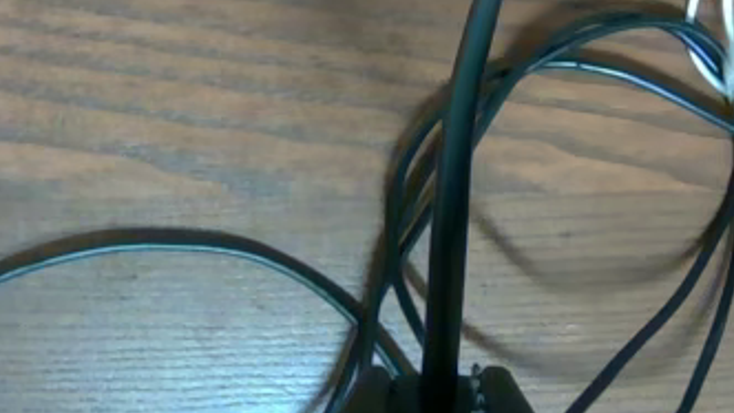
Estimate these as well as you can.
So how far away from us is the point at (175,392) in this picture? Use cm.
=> around 26.5 cm
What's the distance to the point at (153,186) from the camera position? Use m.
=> around 0.260 m
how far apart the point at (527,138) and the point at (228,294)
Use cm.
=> around 12.5 cm
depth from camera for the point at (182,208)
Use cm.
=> around 26.2 cm
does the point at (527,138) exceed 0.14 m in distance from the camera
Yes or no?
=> yes
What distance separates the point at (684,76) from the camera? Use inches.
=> around 10.9 in
